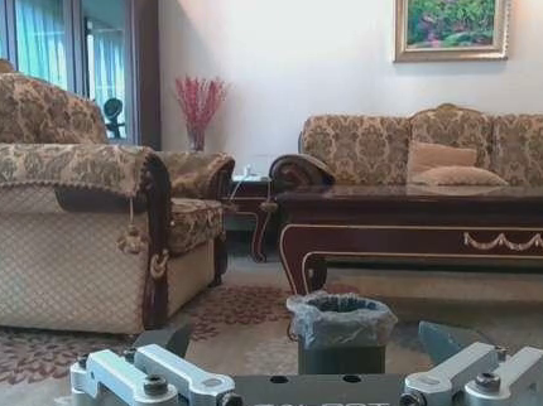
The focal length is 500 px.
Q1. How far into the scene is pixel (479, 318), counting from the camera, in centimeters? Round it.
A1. 192 centimeters

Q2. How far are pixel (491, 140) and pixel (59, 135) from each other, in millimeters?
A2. 2627 millimeters

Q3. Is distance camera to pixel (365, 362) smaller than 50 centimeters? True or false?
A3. False

